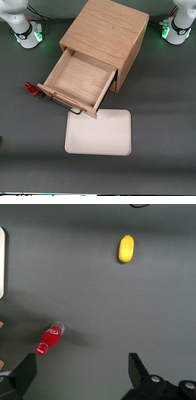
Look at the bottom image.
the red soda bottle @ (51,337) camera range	47 cm
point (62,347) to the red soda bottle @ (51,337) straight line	16 cm
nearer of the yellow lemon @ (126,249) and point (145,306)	the yellow lemon @ (126,249)
